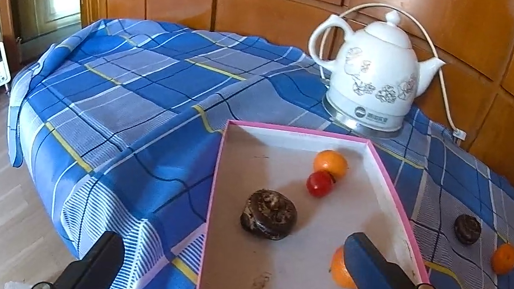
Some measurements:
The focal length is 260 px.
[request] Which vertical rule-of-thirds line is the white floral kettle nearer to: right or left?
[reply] Right.
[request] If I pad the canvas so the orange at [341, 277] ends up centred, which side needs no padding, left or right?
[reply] Left.
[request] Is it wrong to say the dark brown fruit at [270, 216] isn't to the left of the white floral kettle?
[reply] Yes.
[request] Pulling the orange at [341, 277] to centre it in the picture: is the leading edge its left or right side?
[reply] Left.
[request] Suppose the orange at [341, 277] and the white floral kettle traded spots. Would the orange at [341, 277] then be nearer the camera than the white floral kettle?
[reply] No.
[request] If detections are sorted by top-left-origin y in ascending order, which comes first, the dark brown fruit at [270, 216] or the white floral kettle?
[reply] The white floral kettle.
